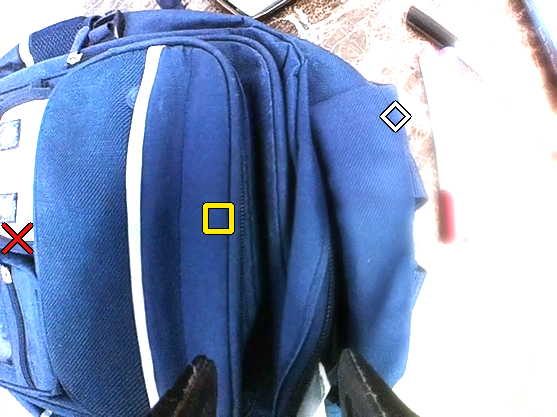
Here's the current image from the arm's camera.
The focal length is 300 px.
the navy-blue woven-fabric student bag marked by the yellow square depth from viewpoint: 4.8 inches.
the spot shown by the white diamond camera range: 4.8 inches.
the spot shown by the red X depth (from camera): 6.6 inches.
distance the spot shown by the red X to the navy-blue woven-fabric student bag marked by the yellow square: 6.9 inches.
